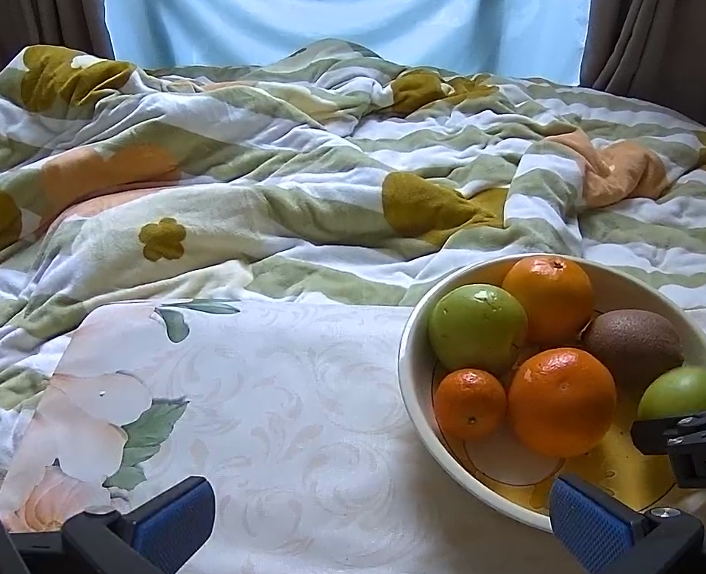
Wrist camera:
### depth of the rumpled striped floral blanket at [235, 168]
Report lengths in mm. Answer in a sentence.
The rumpled striped floral blanket at [235, 168] sits 826 mm from the camera.

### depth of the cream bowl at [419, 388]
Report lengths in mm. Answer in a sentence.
The cream bowl at [419, 388] sits 268 mm from the camera.

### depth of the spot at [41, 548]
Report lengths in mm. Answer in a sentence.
The spot at [41, 548] sits 81 mm from the camera.

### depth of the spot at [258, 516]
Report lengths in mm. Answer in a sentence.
The spot at [258, 516] sits 248 mm from the camera.

